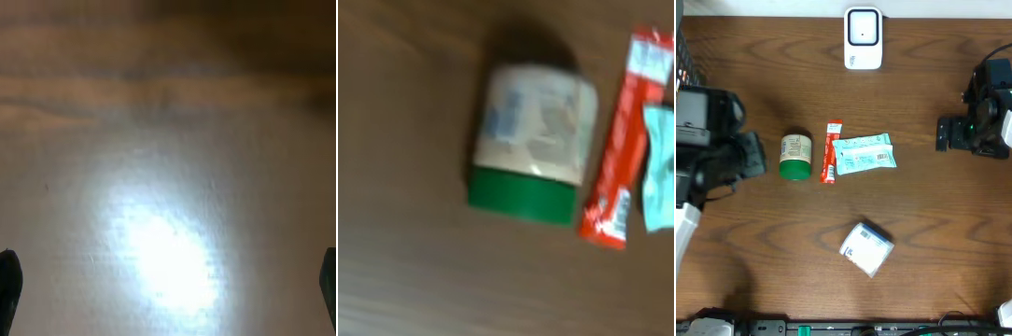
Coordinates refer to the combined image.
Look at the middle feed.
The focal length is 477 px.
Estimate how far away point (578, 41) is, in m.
0.331
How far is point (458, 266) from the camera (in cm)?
31.5
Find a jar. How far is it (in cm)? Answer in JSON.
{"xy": [533, 145], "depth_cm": 25.6}
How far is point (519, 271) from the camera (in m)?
0.326
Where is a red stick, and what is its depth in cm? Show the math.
Pixel: (627, 137)
Edge pixels: (599, 245), (658, 30)
Size in the image = sqrt((658 - 599)^2 + (245 - 30)^2) = 223 px
Real size ≈ 16.2 cm
Depth = focal length * real size / size in the image = 477 * 16.2 / 223 = 34.7 cm
